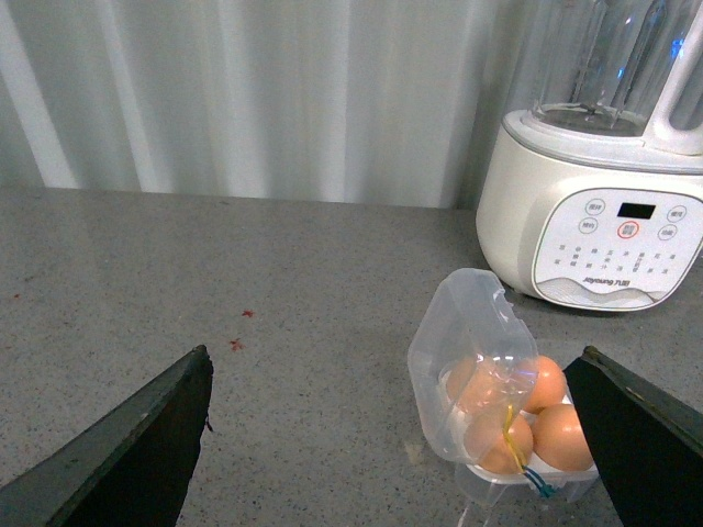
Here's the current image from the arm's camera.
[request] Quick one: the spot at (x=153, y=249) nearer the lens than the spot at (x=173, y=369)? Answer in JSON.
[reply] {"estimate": false}
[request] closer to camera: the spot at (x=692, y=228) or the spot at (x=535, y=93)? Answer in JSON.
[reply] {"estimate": "spot at (x=692, y=228)"}
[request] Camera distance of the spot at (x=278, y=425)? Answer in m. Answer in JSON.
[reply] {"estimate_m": 0.336}
